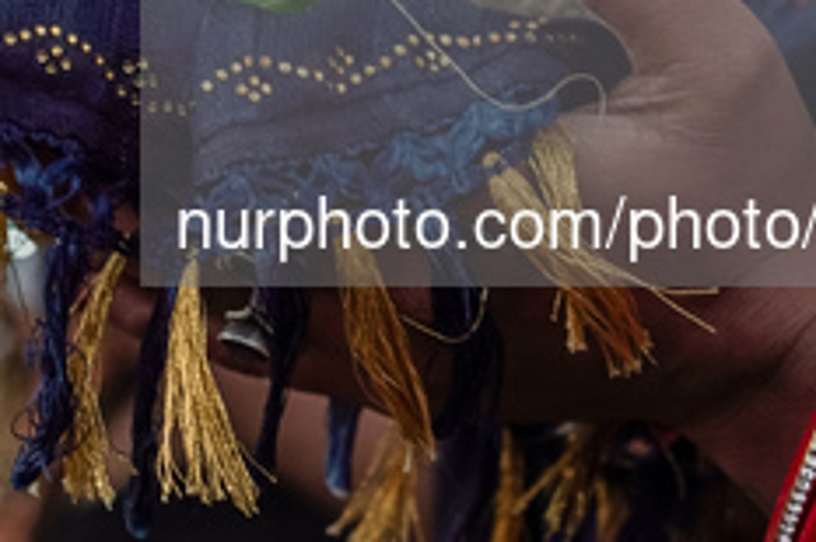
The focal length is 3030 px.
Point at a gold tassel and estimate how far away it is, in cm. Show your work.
Position in the image: (197, 414)
Edge pixels: (187, 264), (211, 501)
Size in pixels = √((211 − 187)² + (501 − 264)²) = 238 px
Real size ≈ 4.3 cm
Depth = focal length × real size ÷ size in pixels = 3030 × 4.3 ÷ 238 = 54.7 cm
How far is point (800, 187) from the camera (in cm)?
57.1
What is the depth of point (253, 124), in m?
0.532
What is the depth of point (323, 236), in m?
0.537
